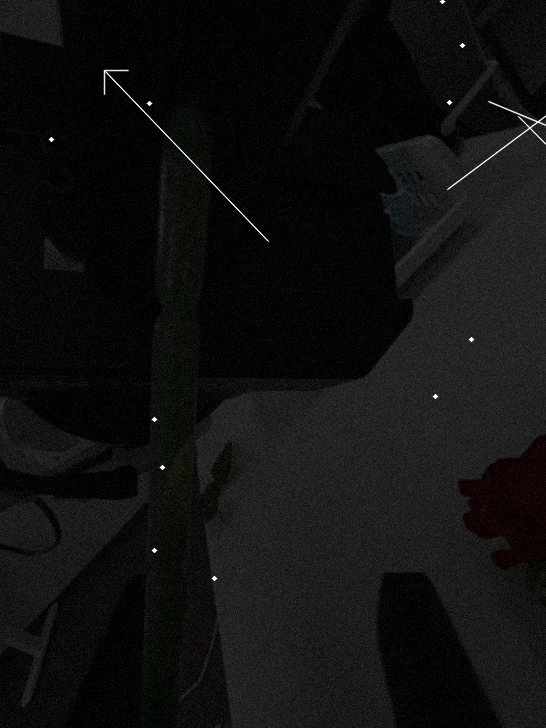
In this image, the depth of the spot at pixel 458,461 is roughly 364 mm.
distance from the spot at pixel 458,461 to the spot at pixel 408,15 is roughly 1278 mm
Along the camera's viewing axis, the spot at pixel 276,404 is 665 mm out.
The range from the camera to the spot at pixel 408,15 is 1147 mm.
